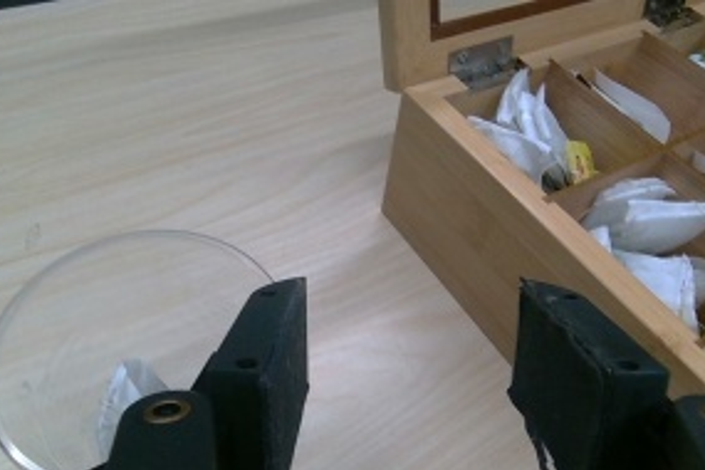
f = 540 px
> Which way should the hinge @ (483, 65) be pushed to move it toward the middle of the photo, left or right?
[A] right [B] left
[B]
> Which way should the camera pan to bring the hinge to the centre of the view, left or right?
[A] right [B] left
[A]
